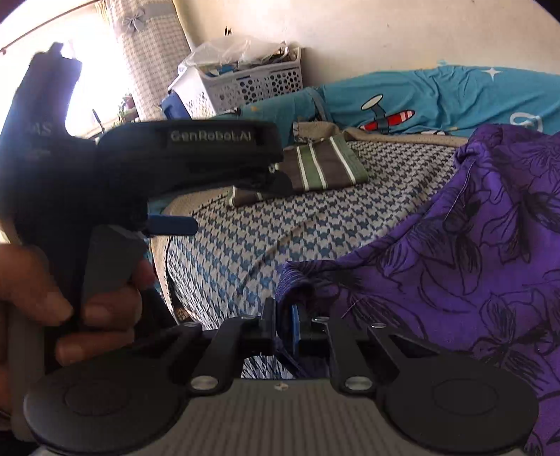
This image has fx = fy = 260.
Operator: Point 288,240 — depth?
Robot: 31.7 cm.
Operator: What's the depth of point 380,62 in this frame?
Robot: 60.3 cm.
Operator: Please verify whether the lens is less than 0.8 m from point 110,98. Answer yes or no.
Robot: No.
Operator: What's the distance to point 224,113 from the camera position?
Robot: 58.4 cm.
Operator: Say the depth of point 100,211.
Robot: 9.8 cm.
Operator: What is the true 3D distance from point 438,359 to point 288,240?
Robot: 26.4 cm.
